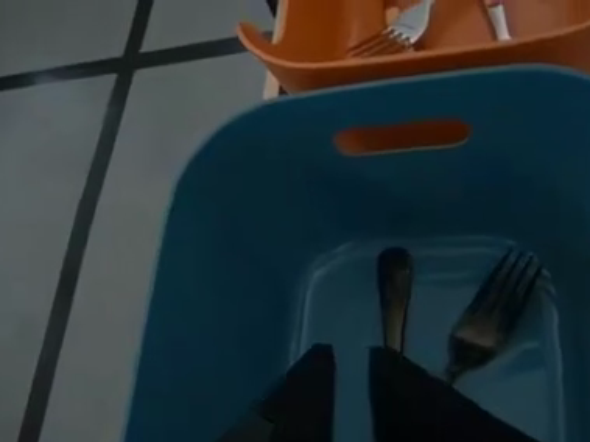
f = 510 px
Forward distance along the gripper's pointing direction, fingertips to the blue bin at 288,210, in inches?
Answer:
I'd say 6.9 inches.
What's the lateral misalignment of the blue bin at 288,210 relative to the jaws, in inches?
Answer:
Roughly 1.0 inches to the left for the blue bin at 288,210.
